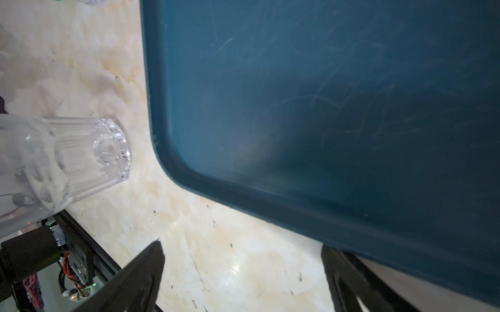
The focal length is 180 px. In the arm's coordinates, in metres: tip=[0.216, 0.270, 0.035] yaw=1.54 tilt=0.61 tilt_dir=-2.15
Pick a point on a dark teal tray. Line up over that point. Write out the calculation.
Dark teal tray: pixel (325, 109)
Going straight down, the gripper lands at: (259, 224)
Error right in the picture ≈ 0.035 m
Error up in the picture ≈ 0.068 m
Picture right, in the arm's axes = (cos(yaw), sin(yaw)) = (cos(1.54), sin(1.54)) = (0.031, 1.000)
Picture up, in the arm's axes = (-sin(yaw), cos(yaw)) = (-1.000, 0.031)
Move = error right × picture right + error up × picture up = 0.035 × (0.031, 1.000) + 0.068 × (-1.000, 0.031) = (-0.067, 0.037) m
New position = tip + move = (0.216, 0.270) + (-0.067, 0.037) = (0.149, 0.307) m
Length of the move = √((-0.067)² + 0.037²) = 0.077 m
Lined up before moving (within 0.02 m)? 0.077 ≥ 0.02, so no
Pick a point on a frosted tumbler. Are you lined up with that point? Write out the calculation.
Frosted tumbler: pixel (65, 157)
Going straight down, the gripper lands at: (259, 224)
Error right in the picture ≈ -0.141 m
Error up in the picture ≈ 0.036 m
Picture right, in the arm's axes = (cos(yaw), sin(yaw)) = (cos(1.54), sin(1.54)) = (0.031, 1.000)
Picture up, in the arm's axes = (-sin(yaw), cos(yaw)) = (-1.000, 0.031)
Move = error right × picture right + error up × picture up = -0.141 × (0.031, 1.000) + 0.036 × (-1.000, 0.031) = (-0.040, -0.140) m
New position = tip + move = (0.216, 0.270) + (-0.040, -0.140) = (0.176, 0.130) m
Length of the move = √((-0.040)² + (-0.140)²) = 0.146 m
Lined up (within 0.02 m)? 0.146 ≥ 0.02, so no
